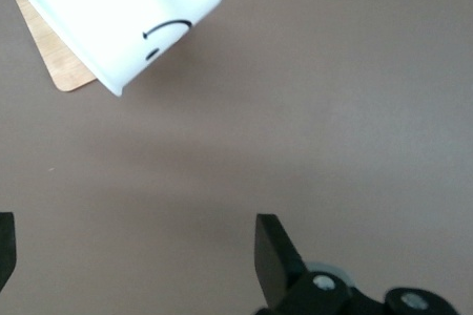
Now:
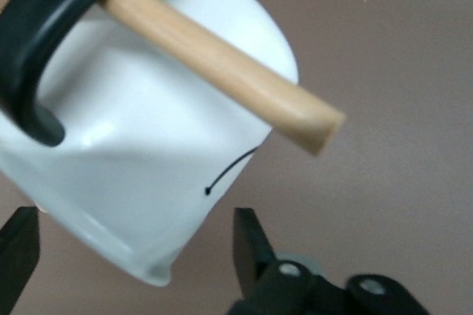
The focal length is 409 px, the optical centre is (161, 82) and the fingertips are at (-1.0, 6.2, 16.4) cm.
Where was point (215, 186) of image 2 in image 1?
[150, 36]
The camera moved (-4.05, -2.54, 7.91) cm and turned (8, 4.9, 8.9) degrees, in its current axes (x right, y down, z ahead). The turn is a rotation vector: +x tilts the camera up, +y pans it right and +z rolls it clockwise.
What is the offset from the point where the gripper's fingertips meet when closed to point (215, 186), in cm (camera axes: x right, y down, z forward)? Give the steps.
Match in image 1: (150, 36)
Lens distortion: small
With the camera's turn undone = (150, 36) rotated by (-8, -4.9, -8.9) degrees = (112, 98)
Disparity in x = 112 - 215 = -103 px
Pixels from centre = 112 - 161 = -49 px
Depth = (focal length · move right - pixels from centre · move ahead) / disparity = (409 · (-4.05) - (-49) · 7.91) / (-103) = (-1656.45 - (-387.59)) / (-103) = -1268.86 / (-103) = 12.3 cm
Right of the camera = (x - centre x) · depth / focal length = (215 - 161) · 12.3 / 409 = 1.6 cm
Down from the camera = (y - centre y) · depth / focal length = (186 - 82) · 12.3 / 409 = 3.1 cm
From the fingertips = (right, down, depth) - fingertips = (1.6, 3.1, 12.3) - (-1.0, 6.2, 16.4) = (2.6, -3.1, -4.1) cm
Between the fingers? no
